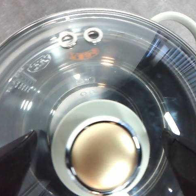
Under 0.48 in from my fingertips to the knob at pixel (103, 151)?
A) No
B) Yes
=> A
